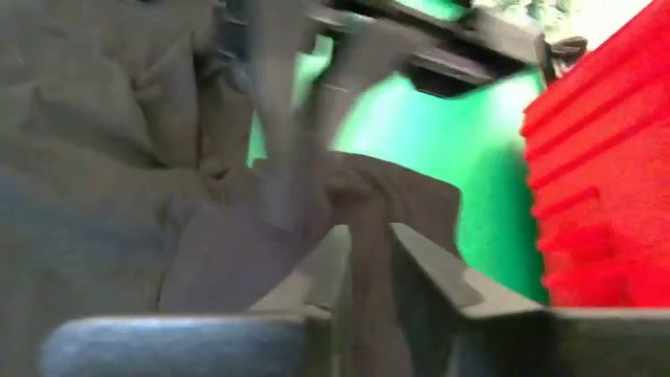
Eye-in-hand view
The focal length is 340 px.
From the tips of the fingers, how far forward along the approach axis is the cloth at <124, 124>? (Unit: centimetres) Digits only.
15.1

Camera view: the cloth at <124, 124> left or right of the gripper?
left

